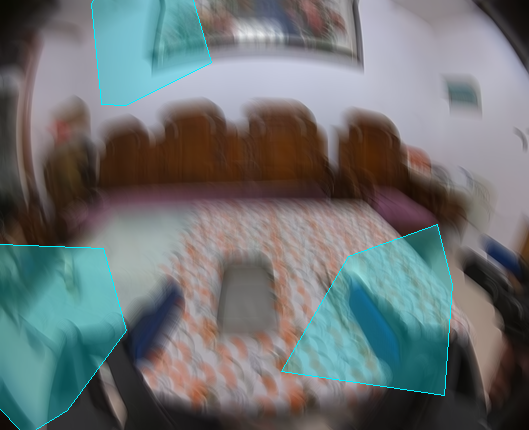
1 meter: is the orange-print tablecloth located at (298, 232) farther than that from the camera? no
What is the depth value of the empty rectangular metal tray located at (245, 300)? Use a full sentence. The distance from the camera to the empty rectangular metal tray located at (245, 300) comes out to 0.45 meters.
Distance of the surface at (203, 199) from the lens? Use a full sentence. The surface at (203, 199) sits 1.32 meters from the camera.
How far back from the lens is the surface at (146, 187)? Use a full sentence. The estimated depth of the surface at (146, 187) from the camera is 1.51 meters.
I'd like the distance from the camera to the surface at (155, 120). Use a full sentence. From the viewpoint of this photo, the surface at (155, 120) is 1.39 meters away.
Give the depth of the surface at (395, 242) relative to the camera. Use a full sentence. The surface at (395, 242) is at a depth of 0.66 meters.
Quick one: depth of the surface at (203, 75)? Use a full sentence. In camera coordinates, the surface at (203, 75) has a depth of 1.25 meters.
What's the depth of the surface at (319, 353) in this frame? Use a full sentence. The range from the camera to the surface at (319, 353) is 0.32 meters.
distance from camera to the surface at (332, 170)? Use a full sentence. The camera is separated from the surface at (332, 170) by 1.27 meters.
